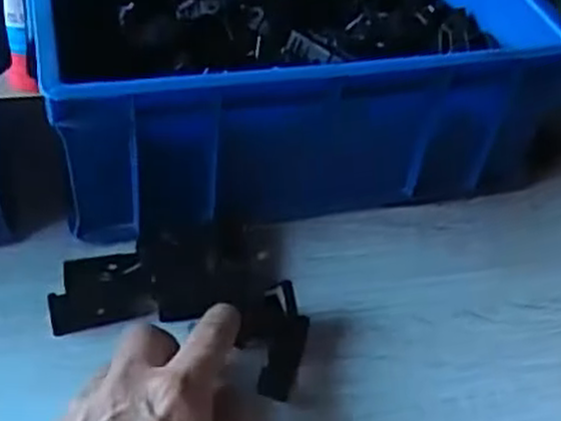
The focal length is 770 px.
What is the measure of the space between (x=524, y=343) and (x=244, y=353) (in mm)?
172

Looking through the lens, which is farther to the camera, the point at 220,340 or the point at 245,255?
the point at 245,255

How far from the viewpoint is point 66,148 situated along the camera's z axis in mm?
448

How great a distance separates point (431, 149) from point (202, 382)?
249mm

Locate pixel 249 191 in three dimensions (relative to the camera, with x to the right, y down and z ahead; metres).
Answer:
(-0.020, -0.012, 0.501)

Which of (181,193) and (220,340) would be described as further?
(181,193)

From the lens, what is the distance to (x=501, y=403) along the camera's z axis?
0.450 metres

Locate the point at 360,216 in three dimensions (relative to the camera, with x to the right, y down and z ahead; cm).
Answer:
(5.6, 0.4, 55.0)

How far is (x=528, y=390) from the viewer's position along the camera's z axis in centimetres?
45.7

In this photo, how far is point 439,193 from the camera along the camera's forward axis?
1.862 feet

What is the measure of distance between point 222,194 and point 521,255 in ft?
0.682

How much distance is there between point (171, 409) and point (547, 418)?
22.6 cm

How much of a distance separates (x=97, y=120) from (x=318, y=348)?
0.186 metres

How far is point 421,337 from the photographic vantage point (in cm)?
47.7

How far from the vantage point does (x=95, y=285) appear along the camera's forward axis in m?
0.475

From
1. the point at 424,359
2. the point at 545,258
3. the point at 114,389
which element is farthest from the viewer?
the point at 545,258

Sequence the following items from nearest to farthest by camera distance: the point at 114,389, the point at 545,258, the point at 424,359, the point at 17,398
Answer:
the point at 114,389
the point at 17,398
the point at 424,359
the point at 545,258

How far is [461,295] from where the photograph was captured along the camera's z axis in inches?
19.78

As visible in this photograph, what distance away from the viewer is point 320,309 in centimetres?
48.6

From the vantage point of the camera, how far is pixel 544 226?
557mm

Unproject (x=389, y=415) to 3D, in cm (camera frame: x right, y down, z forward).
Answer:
(6.1, 11.6, 43.8)

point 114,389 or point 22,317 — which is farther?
point 22,317

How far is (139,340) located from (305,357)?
0.116 m
